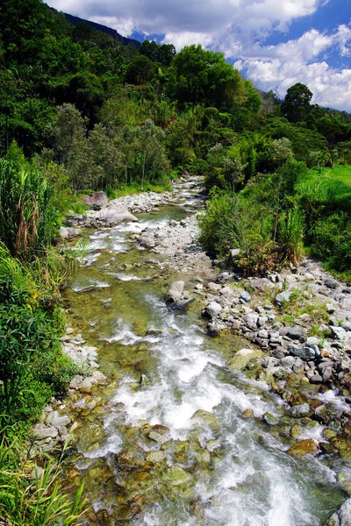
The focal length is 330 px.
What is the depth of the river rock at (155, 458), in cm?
578.3
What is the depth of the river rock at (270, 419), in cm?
664.8
